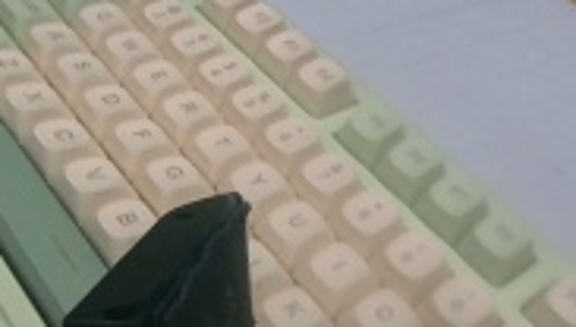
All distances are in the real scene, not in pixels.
dist the spot at pixel (310,45) to the spot at pixel (118,42)? No need to be exact. Answer: The straight-line distance between the spot at pixel (310,45) and the spot at pixel (118,42) is 64 mm.
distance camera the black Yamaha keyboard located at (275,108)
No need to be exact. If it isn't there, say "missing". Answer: missing
Locate the green space bar with one point. If it isn't there, say "missing". Answer: (17,212)
Along the viewing direction, how far away is the spot at pixel (391,265)? No need to be exact. Answer: From the look of it, the spot at pixel (391,265) is 181 mm from the camera.
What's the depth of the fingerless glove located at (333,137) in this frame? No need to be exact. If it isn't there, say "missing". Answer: missing
Does this frame include the keyboard? Yes or no? Answer: yes
